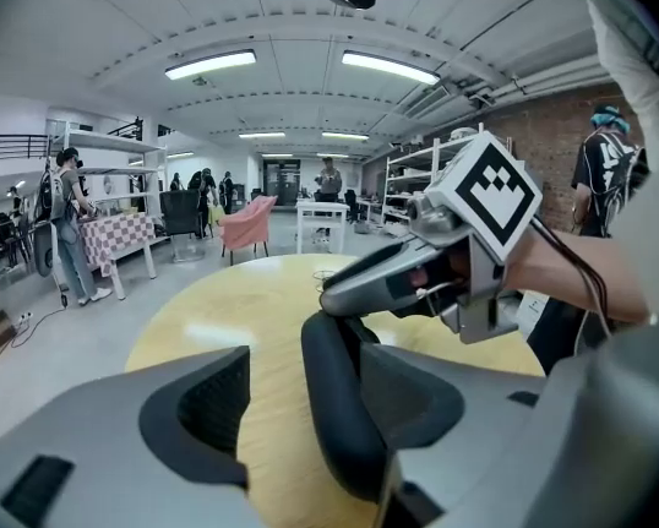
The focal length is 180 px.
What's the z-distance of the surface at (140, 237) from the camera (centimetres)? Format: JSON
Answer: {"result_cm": 132.6}
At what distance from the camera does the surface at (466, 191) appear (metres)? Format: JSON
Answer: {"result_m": 0.105}
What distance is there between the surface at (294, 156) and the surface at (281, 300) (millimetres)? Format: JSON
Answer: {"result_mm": 5546}
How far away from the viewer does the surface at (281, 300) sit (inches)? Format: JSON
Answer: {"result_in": 11.9}
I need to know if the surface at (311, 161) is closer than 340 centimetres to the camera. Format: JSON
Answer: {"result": false}
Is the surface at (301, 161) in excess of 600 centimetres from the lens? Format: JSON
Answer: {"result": false}
